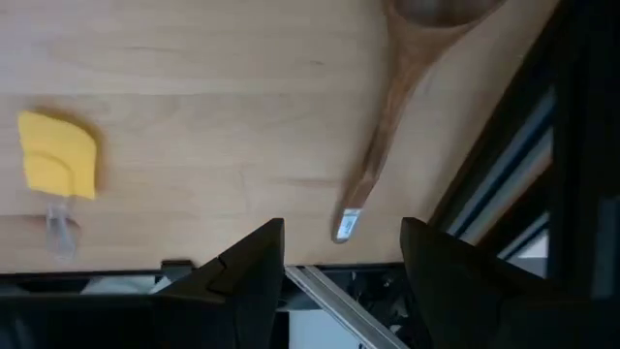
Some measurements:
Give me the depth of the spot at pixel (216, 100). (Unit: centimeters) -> 15.0 cm or so.
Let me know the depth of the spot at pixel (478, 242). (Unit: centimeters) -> Approximately 22.6 cm.
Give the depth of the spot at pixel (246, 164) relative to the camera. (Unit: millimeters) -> Roughly 189 mm.
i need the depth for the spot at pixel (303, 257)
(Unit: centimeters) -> The depth is 29.1 cm.
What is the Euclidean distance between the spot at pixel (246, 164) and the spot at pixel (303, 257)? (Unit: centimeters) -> Close to 13.4 cm.
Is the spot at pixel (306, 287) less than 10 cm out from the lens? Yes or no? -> No.
